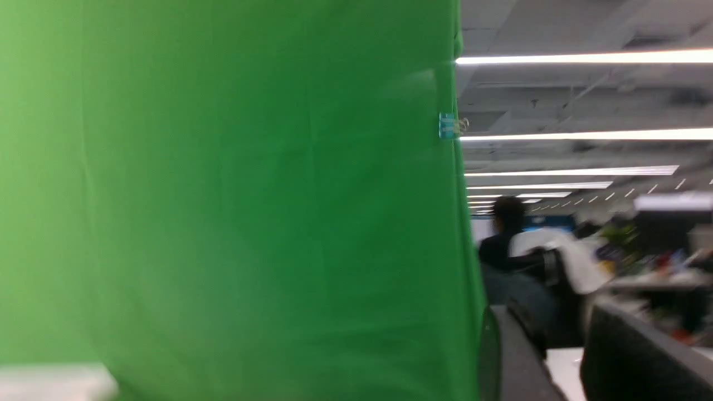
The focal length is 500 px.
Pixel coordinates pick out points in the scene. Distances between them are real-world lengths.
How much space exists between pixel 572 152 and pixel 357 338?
5.10 metres

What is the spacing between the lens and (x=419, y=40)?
65.7cm

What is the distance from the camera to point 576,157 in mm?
5227

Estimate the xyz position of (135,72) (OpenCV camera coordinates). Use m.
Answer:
(-0.300, -0.178, 0.658)

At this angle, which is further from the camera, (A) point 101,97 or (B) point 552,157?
(B) point 552,157

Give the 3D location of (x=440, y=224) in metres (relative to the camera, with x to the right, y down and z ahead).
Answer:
(0.097, 0.019, 0.666)

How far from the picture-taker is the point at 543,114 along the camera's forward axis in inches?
190.80

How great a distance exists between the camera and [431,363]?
672mm

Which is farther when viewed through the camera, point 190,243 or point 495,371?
point 190,243

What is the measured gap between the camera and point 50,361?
0.69m

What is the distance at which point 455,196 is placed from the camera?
66.5 centimetres

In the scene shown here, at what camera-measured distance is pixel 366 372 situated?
677 mm

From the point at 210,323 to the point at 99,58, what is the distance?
37.5 centimetres

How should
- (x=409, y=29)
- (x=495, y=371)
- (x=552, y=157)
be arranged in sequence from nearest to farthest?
1. (x=495, y=371)
2. (x=409, y=29)
3. (x=552, y=157)

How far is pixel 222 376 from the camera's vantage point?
0.68 metres

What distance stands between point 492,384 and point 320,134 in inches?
23.61

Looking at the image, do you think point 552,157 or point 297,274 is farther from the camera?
point 552,157

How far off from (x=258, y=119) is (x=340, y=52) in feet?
0.45

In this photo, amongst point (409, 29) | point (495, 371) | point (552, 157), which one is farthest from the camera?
point (552, 157)

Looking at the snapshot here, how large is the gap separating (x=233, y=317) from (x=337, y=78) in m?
0.35

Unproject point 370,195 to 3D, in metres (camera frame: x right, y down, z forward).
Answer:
(0.005, -0.019, 0.668)

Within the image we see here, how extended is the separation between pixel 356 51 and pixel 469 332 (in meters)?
0.40

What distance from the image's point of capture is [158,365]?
2.258 feet
